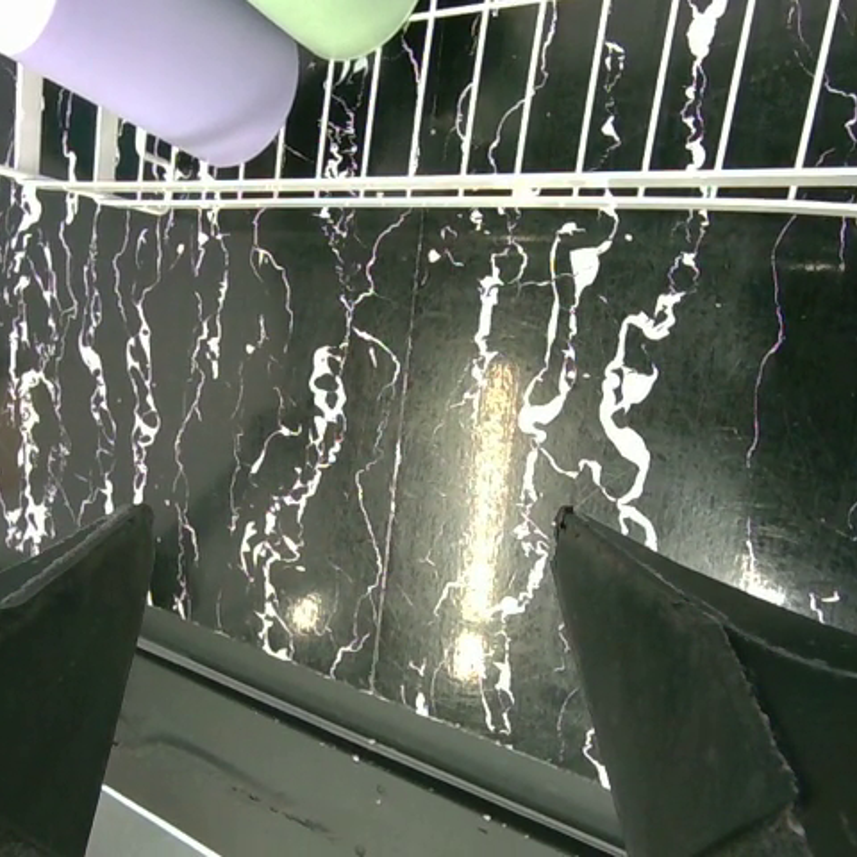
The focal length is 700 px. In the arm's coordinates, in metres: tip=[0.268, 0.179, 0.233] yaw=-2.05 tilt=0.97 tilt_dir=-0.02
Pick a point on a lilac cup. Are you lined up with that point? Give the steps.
Lilac cup: at (154, 63)
Where the gripper would land if lowered straight down: (605, 457)
Gap right in the picture ≈ -0.154 m
Gap up in the picture ≈ 0.172 m
Picture right, in the arm's axes = (cos(yaw), sin(yaw)) = (cos(-2.05), sin(-2.05)) = (-0.461, -0.887)
Picture up, in the arm's axes = (-sin(yaw), cos(yaw)) = (0.887, -0.461)
Move = gap right × picture right + gap up × picture up = -0.154 × (-0.461, -0.887) + 0.172 × (0.887, -0.461) = (0.224, 0.057) m
Goal = tip + move = (0.268, 0.179) + (0.224, 0.057) = (0.492, 0.236) m
Length of the move = √(0.224² + 0.057²) = 0.231 m
Lined up (within 0.02 m)? 0.231 ≥ 0.02, so no
